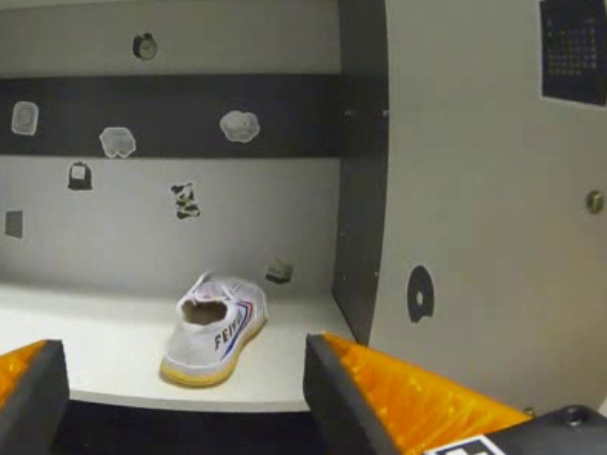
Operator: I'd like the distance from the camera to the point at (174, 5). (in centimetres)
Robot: Maybe 57.1 centimetres.
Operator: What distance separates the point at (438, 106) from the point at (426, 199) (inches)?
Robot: About 2.6 inches apart.
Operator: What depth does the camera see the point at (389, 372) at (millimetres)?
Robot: The point at (389, 372) sits about 130 millimetres away.
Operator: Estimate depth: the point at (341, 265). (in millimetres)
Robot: About 637 millimetres from the camera.
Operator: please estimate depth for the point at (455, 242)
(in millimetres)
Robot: 264 millimetres or so.
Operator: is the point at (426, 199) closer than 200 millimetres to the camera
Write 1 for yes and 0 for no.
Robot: 0
